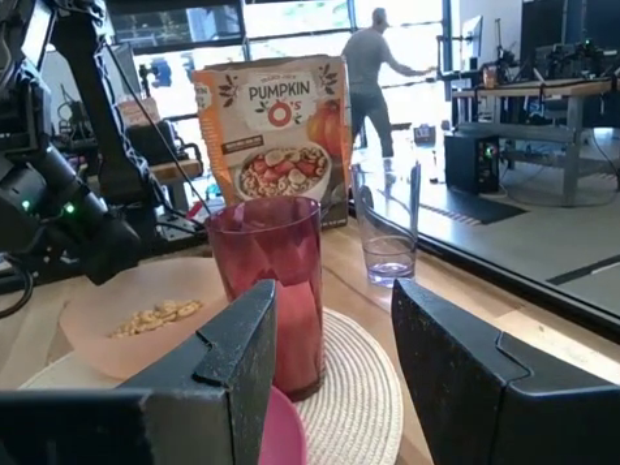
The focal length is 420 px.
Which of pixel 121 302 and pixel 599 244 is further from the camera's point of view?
pixel 599 244

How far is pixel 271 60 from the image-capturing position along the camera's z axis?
0.611 meters

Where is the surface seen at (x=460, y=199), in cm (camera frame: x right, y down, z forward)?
(132.2, -28.7, 372.9)

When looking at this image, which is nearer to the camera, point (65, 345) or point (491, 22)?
point (65, 345)

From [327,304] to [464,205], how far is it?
11.051 feet

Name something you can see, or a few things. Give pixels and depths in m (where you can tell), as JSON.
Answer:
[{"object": "orange cereal bag", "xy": [276, 128], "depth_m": 0.669}, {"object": "clear glass", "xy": [384, 224]}]

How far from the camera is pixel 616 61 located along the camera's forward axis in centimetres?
315.4

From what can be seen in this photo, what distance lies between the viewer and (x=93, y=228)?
45.4 cm

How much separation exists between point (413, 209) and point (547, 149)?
3.871 meters

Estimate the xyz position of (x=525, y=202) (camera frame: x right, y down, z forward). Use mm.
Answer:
(1766, -246, 3469)

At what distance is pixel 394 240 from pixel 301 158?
0.264 meters

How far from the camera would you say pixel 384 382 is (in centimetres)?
36.2

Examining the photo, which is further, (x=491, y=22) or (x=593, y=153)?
(x=491, y=22)

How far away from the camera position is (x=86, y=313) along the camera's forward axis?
44.4cm

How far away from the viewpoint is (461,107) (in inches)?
175.21

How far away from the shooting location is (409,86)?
477.5 cm

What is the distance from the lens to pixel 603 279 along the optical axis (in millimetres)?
2185

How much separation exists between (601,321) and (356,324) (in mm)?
227
